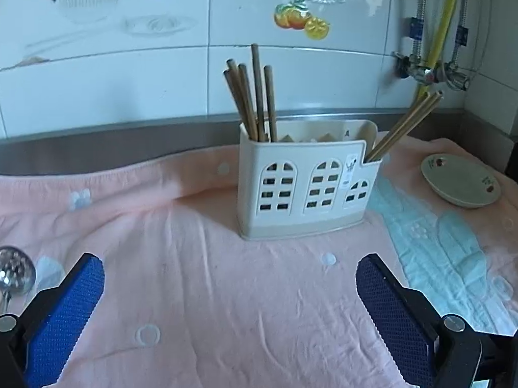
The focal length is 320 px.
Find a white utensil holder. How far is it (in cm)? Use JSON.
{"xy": [305, 186], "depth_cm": 37.5}
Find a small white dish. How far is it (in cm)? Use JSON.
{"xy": [458, 178], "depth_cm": 52.8}
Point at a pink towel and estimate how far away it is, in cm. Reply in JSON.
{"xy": [227, 322], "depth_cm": 29.6}
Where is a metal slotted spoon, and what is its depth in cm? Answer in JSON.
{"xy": [9, 272], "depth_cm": 28.7}
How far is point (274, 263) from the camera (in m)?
0.372
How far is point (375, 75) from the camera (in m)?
0.526
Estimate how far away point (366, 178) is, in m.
0.399
